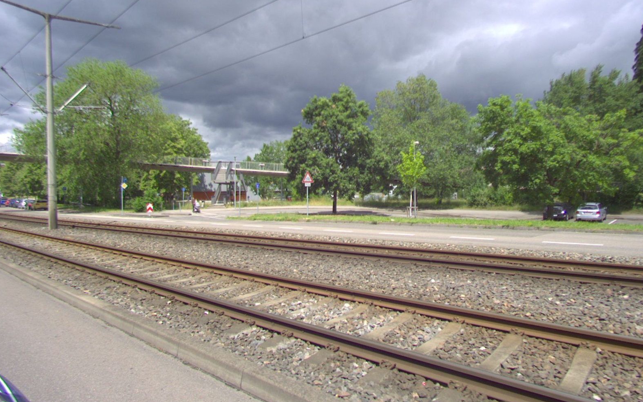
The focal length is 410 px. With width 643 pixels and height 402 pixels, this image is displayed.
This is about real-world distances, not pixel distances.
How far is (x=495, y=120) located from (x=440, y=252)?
47.9 ft

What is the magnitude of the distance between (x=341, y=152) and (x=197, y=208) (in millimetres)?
18073

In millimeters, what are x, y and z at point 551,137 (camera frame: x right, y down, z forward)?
(10967, -2939, 19014)

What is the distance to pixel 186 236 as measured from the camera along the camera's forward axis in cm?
1585

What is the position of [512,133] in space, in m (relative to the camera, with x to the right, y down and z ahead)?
(9.68, -3.33, 20.23)

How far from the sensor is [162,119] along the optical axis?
5228cm

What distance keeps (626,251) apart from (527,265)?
3.53 m

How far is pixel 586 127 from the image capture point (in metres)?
22.3

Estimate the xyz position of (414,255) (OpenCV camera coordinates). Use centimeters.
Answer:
(216, 123, 935)

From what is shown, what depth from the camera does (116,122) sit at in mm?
46619

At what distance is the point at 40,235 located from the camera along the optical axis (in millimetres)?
17223

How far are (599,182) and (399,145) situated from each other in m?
23.8

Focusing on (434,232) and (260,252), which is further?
(434,232)

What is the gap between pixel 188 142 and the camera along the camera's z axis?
80636 millimetres

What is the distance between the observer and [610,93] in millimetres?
34363

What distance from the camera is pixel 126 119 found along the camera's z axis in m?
49.1

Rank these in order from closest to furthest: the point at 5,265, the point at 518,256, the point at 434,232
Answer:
the point at 518,256 < the point at 5,265 < the point at 434,232

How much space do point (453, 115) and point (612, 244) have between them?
130 ft

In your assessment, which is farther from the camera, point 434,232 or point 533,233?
point 434,232

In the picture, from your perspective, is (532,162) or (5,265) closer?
(5,265)

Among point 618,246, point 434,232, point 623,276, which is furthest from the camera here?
point 434,232

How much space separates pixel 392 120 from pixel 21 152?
4071 centimetres

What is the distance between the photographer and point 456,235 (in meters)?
14.9
